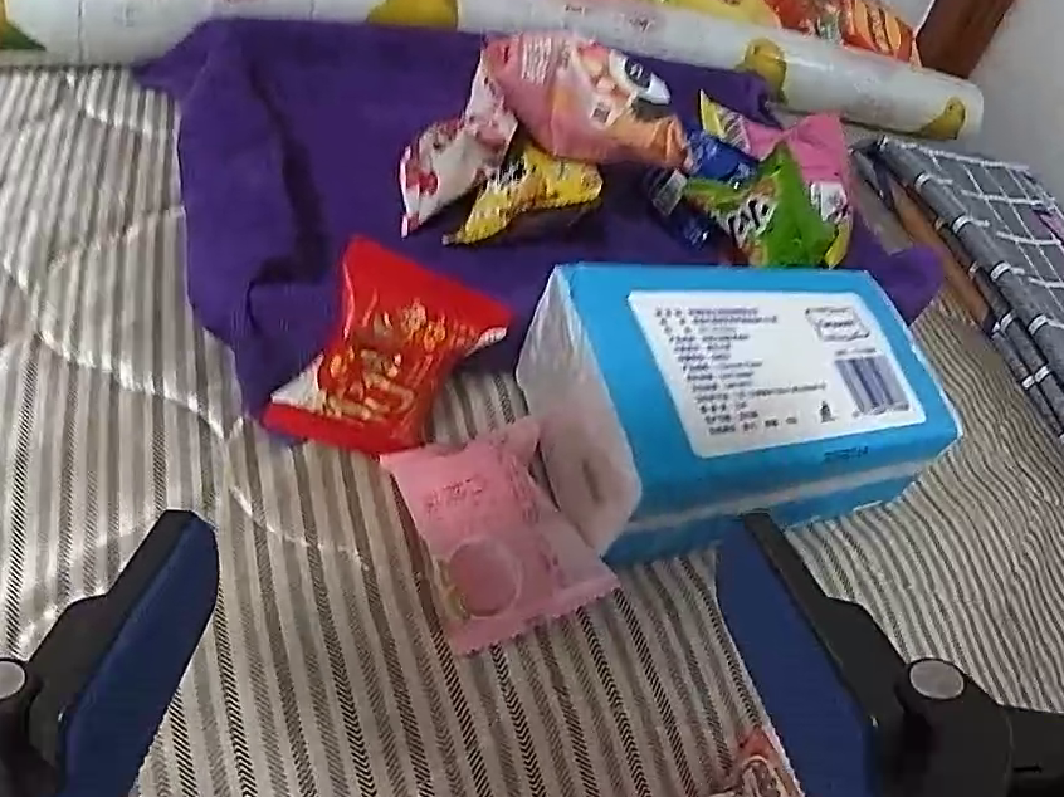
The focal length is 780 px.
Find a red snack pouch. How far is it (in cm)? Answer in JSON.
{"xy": [385, 356], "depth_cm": 23.2}
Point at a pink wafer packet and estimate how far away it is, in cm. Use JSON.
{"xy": [501, 533], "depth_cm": 22.5}
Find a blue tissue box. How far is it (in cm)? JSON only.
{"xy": [732, 384], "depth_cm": 23.7}
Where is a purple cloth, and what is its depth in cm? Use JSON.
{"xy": [266, 148], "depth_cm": 29.9}
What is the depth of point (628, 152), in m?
0.292
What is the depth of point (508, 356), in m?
0.287
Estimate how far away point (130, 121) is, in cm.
35.2
